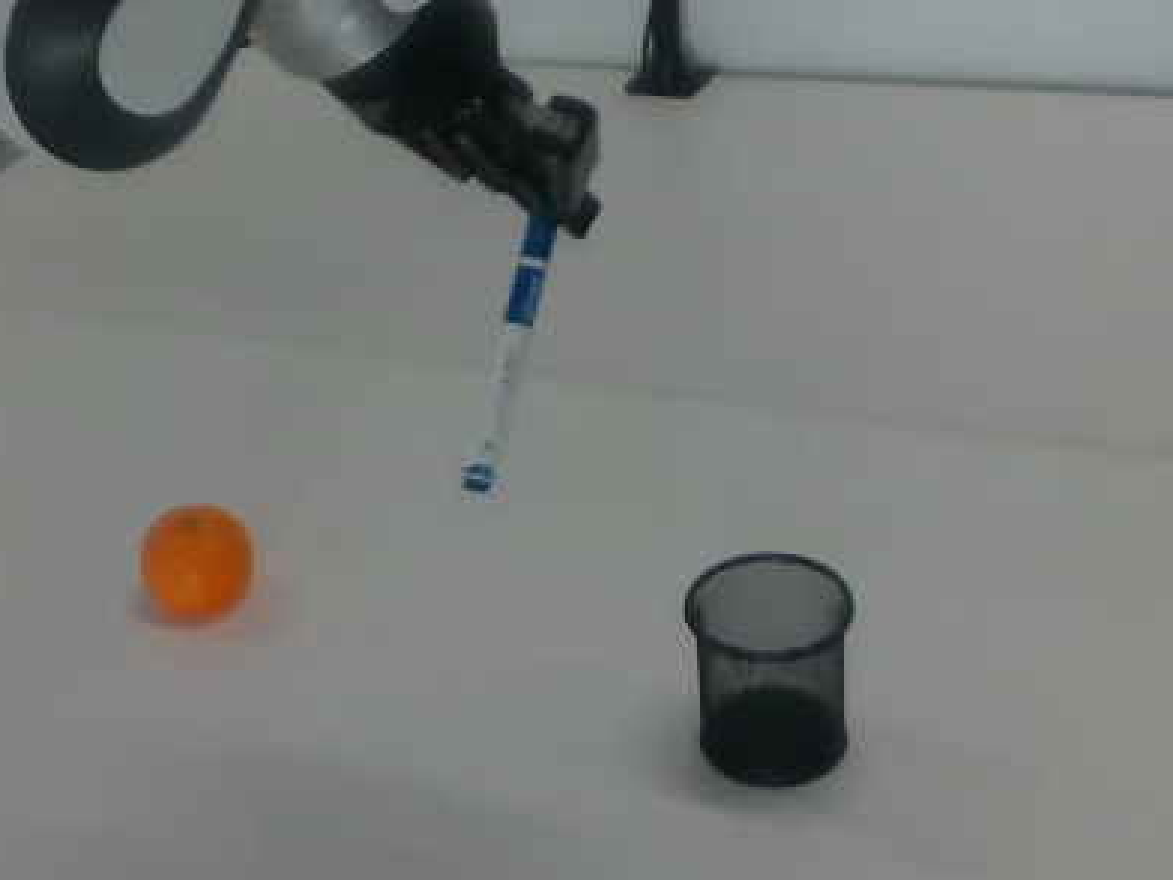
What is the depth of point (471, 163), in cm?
83.6
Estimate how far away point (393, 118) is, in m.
0.764
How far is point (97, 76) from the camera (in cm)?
62.2
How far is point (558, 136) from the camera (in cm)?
77.5
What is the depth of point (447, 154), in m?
0.830
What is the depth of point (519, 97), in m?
0.779
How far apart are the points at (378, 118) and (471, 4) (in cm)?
6.1
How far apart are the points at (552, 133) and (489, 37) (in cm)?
4.9
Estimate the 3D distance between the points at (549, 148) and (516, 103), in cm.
2.5
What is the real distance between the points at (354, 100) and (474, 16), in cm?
6.1
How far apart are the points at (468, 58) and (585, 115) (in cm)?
5.8
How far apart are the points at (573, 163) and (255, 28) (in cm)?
15.3
